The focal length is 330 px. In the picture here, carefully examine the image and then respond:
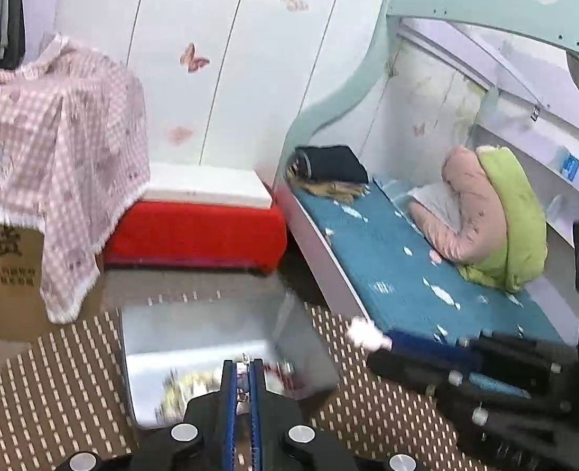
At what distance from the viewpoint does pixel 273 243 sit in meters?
1.435

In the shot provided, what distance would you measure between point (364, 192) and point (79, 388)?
158.0 cm

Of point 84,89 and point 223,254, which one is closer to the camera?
point 84,89

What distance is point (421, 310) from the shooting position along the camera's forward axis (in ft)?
3.150

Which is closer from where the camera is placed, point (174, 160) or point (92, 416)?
point (92, 416)

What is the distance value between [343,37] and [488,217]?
101.7 cm

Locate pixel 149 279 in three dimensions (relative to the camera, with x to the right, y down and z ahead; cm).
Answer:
(-60.0, 17.8, 131.0)

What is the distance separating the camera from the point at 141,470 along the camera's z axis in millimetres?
54

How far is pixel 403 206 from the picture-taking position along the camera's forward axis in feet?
5.299

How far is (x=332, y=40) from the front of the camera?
1.334 meters

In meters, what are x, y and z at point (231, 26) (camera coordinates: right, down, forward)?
(-0.210, -0.909, 1.187)

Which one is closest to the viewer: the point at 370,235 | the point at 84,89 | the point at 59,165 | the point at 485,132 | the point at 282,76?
the point at 59,165

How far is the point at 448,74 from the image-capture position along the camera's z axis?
1552 millimetres

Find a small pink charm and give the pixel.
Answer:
(242, 383)

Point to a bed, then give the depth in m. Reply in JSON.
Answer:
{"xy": [413, 261], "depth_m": 1.208}

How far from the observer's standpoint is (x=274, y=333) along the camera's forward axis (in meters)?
0.296

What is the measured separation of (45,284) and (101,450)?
61.6cm

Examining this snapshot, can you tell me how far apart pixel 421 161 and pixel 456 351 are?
1.906 meters

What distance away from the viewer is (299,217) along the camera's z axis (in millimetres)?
1361
